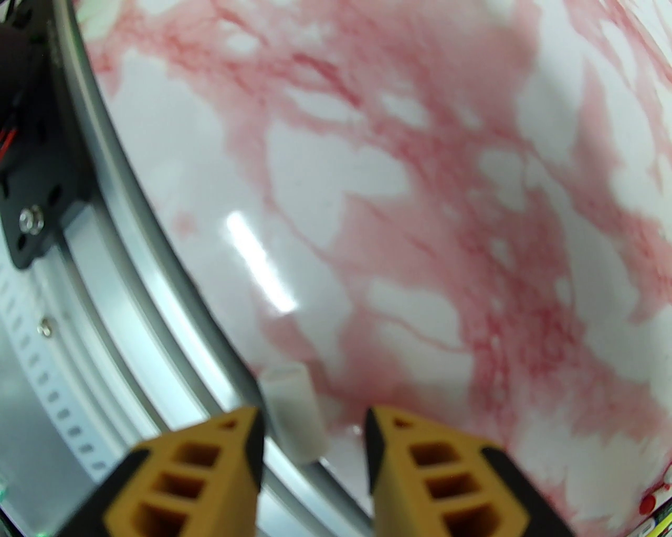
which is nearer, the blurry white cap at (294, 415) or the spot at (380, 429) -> It looks like the spot at (380, 429) is nearer.
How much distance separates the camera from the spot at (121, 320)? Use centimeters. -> I'd say 11.8 cm.
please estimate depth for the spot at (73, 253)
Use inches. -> Maybe 4.7 in.
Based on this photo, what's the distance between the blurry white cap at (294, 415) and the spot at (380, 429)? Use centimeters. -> I'd say 3.3 cm.
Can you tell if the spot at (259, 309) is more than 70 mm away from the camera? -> yes
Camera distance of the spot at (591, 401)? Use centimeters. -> It's 9.2 cm away.
